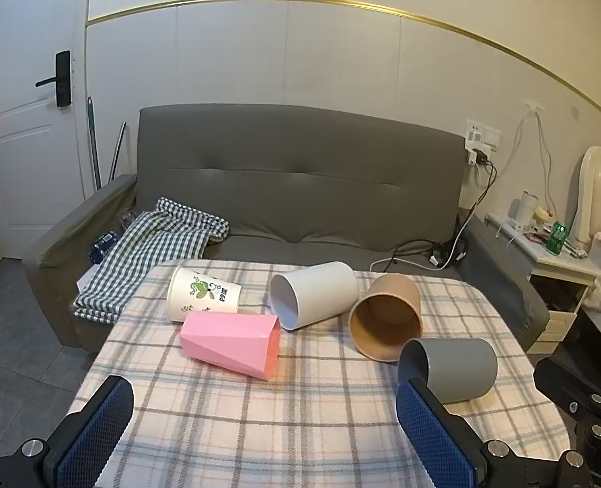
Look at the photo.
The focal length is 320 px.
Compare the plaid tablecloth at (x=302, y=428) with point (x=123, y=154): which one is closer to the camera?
plaid tablecloth at (x=302, y=428)
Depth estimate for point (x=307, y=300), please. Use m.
0.364
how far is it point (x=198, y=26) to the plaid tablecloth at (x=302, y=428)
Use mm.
1218
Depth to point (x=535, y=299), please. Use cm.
67.9
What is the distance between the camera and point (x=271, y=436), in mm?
251
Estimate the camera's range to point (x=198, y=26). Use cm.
92.3
